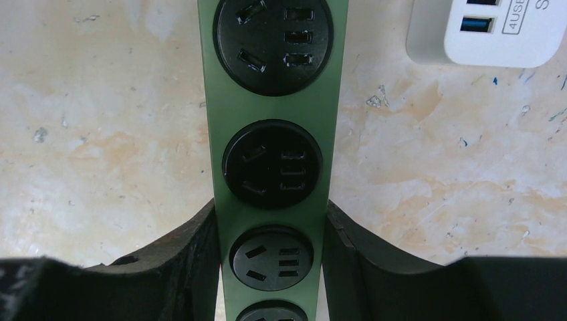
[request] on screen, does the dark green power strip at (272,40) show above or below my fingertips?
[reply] Above
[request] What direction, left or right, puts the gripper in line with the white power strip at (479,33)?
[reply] Right
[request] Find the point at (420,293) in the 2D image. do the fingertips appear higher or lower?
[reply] Higher
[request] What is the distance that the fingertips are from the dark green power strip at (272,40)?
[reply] Roughly 0.085m
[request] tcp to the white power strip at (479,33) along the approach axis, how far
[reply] Roughly 0.028m
